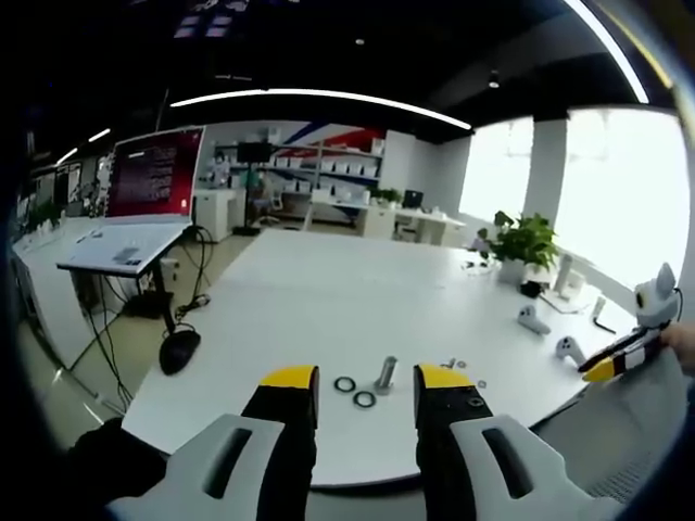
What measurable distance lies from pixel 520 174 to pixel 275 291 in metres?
3.360

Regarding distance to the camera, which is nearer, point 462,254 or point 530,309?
point 530,309

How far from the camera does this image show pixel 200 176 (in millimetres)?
4285

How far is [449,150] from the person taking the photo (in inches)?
178.83

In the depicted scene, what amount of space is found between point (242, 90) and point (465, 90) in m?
3.806

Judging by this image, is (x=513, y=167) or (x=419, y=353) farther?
(x=513, y=167)

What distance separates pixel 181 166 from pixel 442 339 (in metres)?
0.763

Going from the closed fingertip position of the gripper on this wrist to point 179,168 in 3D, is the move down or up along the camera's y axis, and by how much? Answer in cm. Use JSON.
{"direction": "up", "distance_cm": 28.7}

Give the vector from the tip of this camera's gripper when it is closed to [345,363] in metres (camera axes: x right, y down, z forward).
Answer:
(-0.024, 0.128, 0.266)

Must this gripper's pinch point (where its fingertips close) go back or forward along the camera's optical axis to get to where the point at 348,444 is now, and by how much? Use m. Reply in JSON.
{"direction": "forward", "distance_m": 0.113}

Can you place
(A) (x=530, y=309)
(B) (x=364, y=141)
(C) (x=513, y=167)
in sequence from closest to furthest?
1. (A) (x=530, y=309)
2. (C) (x=513, y=167)
3. (B) (x=364, y=141)

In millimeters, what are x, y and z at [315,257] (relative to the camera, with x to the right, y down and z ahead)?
(-176, -26, 885)

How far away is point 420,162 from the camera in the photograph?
17.185 feet

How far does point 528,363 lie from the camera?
1.349 ft

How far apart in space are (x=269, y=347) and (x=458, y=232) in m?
3.605

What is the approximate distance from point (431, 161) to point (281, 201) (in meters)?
3.745

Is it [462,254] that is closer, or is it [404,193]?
[462,254]

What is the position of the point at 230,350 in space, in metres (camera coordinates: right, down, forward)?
(-0.241, 0.159, 0.358)

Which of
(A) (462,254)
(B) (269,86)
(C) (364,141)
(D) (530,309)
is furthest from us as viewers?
(C) (364,141)

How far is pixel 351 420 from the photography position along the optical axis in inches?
10.88

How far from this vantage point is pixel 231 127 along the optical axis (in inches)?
165.33

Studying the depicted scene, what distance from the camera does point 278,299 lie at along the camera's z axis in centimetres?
56.1

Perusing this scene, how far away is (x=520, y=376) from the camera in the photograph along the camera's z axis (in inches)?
14.65

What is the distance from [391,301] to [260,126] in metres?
5.591

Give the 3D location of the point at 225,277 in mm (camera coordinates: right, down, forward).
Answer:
(-410, 39, 612)

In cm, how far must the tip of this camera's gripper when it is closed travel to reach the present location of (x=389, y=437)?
23.4

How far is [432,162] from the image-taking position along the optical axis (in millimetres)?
5224
